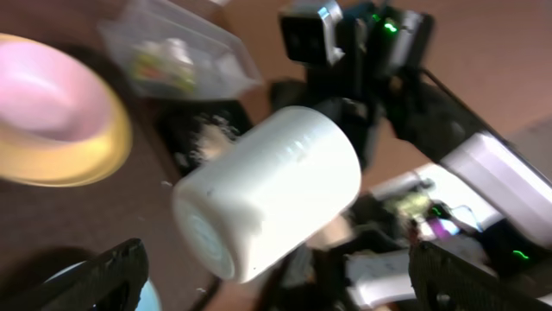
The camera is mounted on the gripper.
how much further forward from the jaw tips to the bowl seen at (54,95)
267 millimeters
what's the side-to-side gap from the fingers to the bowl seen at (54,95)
left 275 millimeters
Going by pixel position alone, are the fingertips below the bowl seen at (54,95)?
yes
